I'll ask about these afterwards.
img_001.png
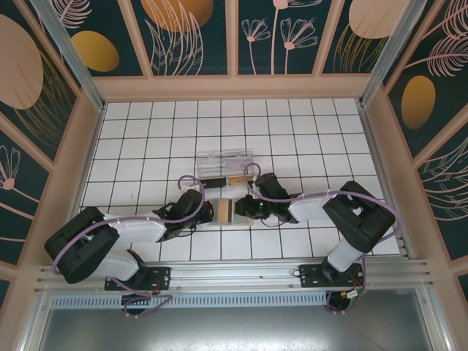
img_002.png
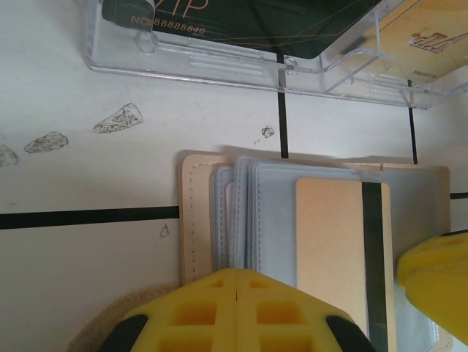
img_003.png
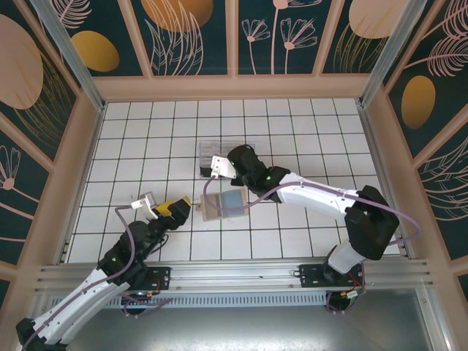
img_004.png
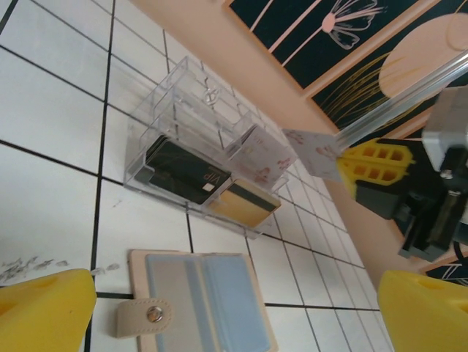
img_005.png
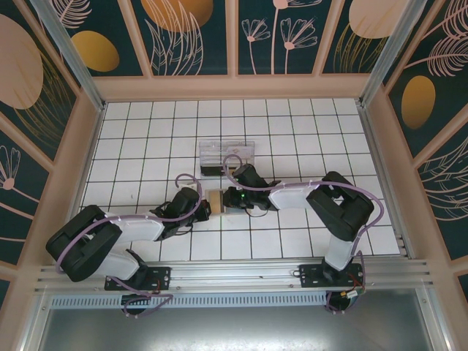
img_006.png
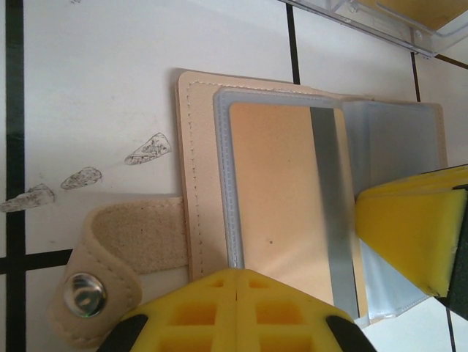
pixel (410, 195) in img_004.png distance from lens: 21cm
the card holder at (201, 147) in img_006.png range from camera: 10cm
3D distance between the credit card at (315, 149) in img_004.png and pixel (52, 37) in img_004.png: 29cm
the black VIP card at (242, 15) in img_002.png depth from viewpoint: 10cm
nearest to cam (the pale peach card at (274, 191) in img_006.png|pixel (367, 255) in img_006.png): the pale peach card at (274, 191) in img_006.png
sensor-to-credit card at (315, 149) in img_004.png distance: 27cm
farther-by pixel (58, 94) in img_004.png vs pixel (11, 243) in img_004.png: 9cm
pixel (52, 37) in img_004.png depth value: 30cm
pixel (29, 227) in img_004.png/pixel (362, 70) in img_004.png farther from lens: pixel (362, 70) in img_004.png
